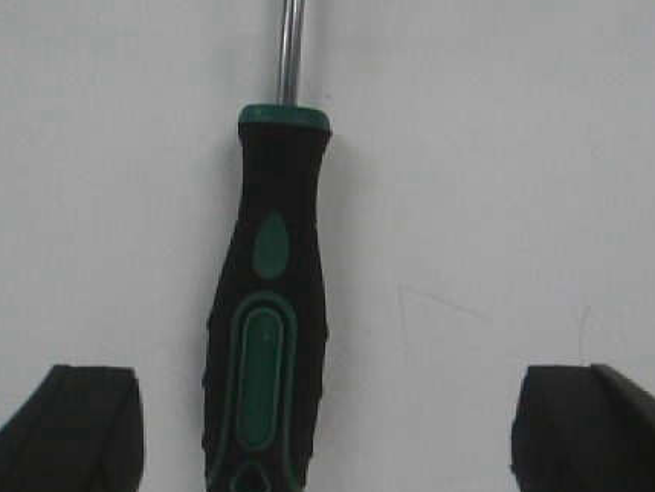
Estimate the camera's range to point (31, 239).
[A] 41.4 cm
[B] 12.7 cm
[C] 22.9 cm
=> C
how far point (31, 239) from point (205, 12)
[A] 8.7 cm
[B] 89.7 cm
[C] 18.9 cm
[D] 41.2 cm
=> A
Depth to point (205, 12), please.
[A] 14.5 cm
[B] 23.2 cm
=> B
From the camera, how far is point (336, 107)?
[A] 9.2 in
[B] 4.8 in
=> A
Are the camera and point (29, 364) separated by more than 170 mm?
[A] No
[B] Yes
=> B
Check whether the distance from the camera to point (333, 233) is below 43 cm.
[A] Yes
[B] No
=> A
